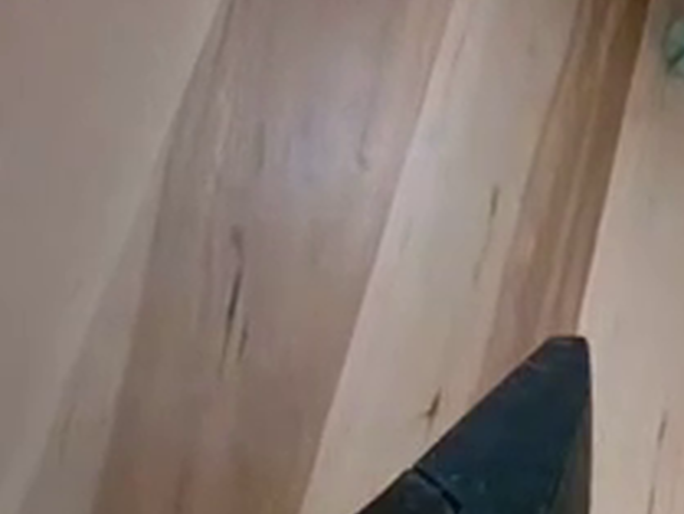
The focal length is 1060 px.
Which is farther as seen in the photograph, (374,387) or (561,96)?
(561,96)

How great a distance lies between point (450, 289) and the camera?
0.695ft

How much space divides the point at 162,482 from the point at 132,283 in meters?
0.04

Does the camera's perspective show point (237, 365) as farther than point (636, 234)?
No

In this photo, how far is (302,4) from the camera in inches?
8.61

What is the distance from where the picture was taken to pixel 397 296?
0.21 m

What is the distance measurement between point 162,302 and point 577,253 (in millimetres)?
83

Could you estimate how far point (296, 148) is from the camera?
0.21 meters

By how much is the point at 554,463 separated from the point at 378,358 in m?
0.13

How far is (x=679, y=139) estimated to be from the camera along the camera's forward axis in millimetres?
230

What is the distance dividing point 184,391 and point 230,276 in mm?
22

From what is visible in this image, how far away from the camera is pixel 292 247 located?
0.21m

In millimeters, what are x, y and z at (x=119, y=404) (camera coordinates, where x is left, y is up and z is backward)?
(36, -25, -195)

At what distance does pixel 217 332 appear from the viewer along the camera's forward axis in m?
0.20

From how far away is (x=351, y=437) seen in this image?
202 millimetres

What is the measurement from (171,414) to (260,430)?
15 millimetres

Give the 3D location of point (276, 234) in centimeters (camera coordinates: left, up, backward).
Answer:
(1.1, 0.4, -20.7)

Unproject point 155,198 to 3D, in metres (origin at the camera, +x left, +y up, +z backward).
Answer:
(0.033, 0.011, -0.204)

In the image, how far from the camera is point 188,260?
0.665ft

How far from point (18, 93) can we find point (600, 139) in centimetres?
11.5
